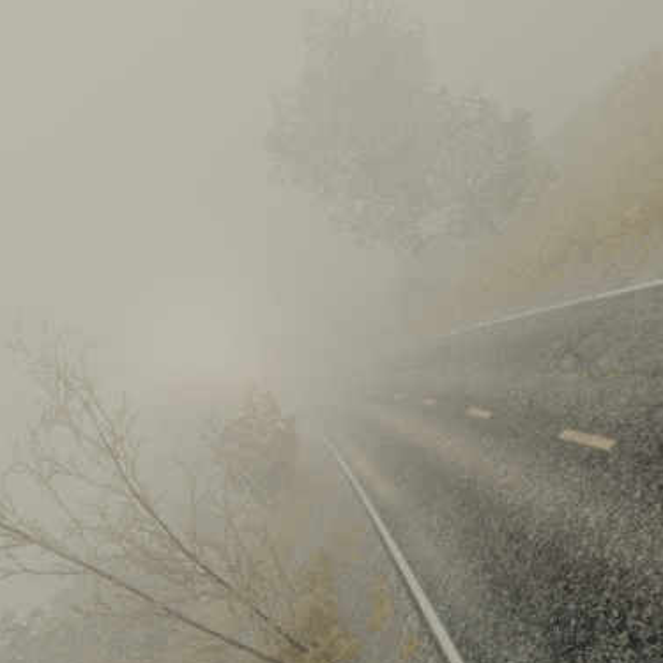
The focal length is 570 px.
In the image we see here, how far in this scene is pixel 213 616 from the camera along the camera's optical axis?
24.0 metres

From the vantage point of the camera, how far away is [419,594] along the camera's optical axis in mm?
9976

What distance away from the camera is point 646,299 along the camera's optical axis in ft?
34.8

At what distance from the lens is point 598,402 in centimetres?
919

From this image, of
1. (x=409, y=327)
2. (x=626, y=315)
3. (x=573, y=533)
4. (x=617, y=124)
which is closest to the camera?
(x=573, y=533)

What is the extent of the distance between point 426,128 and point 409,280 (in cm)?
1280

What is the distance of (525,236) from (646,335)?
17.0m

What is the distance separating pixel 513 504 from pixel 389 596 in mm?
3729

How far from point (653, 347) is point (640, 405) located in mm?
1410

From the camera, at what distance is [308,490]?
84.1ft

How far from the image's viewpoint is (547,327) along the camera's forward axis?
46.4 feet

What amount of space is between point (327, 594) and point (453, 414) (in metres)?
5.59

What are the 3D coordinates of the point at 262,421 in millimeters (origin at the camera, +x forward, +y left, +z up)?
(27386, 3322, -4315)

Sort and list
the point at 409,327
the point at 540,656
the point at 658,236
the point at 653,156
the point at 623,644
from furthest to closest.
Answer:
the point at 409,327 → the point at 653,156 → the point at 658,236 → the point at 540,656 → the point at 623,644

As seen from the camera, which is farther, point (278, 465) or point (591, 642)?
point (278, 465)

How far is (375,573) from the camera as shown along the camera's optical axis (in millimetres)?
12831

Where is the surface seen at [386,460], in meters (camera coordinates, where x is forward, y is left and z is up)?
(18.12, -1.75, -4.08)

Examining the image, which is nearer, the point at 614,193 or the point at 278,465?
the point at 614,193

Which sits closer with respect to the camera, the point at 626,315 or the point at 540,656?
the point at 540,656

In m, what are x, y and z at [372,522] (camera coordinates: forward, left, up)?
(15.40, -1.10, -5.13)

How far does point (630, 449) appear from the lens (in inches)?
297

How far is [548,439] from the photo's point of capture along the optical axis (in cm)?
970
